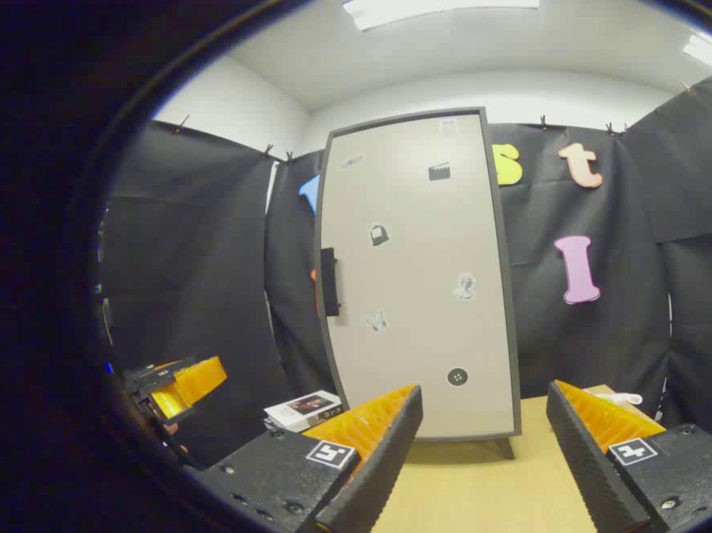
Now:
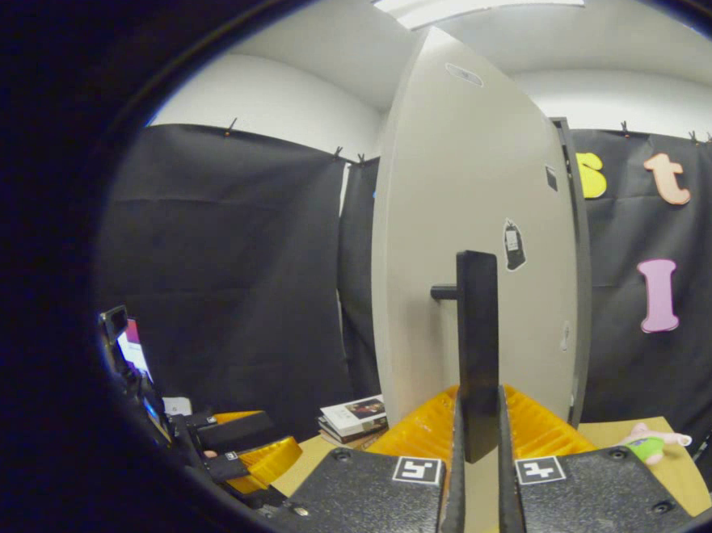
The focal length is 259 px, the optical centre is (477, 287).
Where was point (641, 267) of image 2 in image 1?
[557, 244]
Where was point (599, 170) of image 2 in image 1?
[515, 159]
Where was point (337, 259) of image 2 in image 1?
[264, 257]
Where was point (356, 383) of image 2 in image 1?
[293, 382]
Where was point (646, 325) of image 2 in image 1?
[568, 297]
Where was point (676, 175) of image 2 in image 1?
[589, 162]
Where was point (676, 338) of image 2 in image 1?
[600, 308]
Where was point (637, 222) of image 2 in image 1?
[551, 204]
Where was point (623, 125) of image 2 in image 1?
[542, 119]
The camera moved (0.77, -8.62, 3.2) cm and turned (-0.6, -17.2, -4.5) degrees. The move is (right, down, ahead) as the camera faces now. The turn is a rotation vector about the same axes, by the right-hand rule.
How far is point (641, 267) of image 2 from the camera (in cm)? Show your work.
Same point in image 1: (557, 244)
Lens distortion: too large to triangulate
Estimated depth ≈ 85.9 cm
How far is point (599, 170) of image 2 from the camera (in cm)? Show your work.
Same point in image 1: (515, 159)
Lens distortion: too large to triangulate
Estimated depth ≈ 90.8 cm
